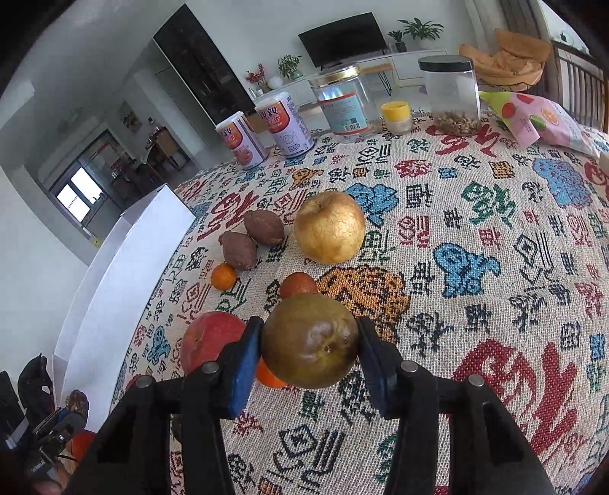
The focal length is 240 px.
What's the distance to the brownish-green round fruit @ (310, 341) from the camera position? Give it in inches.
Roughly 3.6 inches
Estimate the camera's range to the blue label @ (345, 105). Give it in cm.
Roughly 28.9 centimeters
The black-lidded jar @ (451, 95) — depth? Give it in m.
Roughly 0.217 meters
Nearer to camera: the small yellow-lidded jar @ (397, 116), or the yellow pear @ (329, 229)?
The yellow pear
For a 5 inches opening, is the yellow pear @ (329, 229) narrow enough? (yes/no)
Yes
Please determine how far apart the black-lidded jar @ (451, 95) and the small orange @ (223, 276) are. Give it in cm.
Roughly 38.1 centimeters
